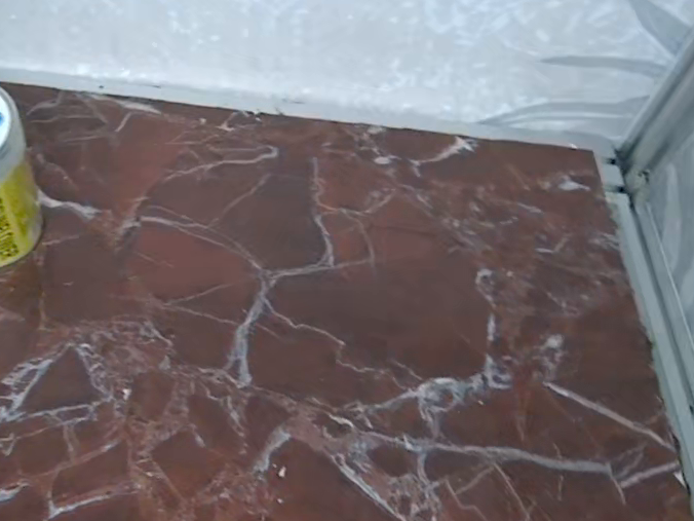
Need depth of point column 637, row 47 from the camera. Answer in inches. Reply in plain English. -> The range from the camera to point column 637, row 47 is 22.9 in.
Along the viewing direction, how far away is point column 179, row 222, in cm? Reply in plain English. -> The distance from the camera to point column 179, row 222 is 47.9 cm.
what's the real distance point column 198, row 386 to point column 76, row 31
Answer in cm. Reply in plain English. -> The estimated distance from point column 76, row 31 to point column 198, row 386 is 29.8 cm.
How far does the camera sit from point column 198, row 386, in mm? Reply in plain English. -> The range from the camera to point column 198, row 386 is 413 mm.
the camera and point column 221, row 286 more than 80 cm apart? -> no
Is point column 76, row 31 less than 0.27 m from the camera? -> no
